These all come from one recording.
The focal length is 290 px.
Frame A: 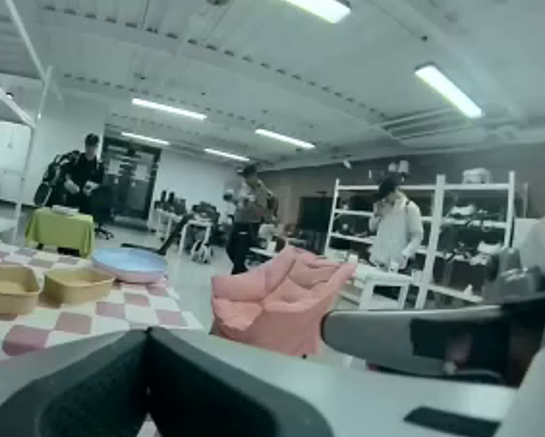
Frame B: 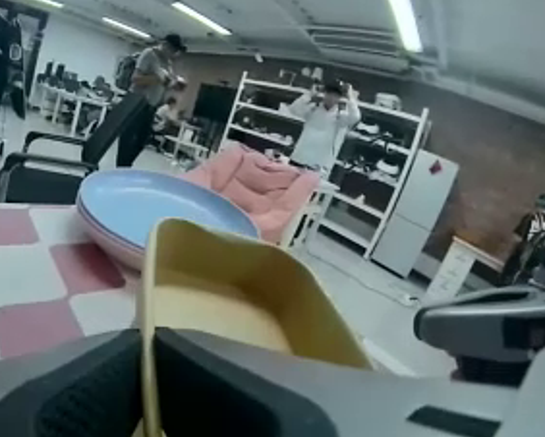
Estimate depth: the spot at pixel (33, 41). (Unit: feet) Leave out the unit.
11.0
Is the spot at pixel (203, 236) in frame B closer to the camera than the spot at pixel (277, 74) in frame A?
yes
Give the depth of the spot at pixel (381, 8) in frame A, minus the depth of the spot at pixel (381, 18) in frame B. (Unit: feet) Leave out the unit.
-3.7
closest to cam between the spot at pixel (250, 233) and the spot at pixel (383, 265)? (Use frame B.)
spot at pixel (250, 233)
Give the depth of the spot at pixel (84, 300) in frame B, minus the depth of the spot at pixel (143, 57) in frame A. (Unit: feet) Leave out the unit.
-10.0
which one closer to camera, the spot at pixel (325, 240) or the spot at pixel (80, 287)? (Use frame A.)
spot at pixel (80, 287)
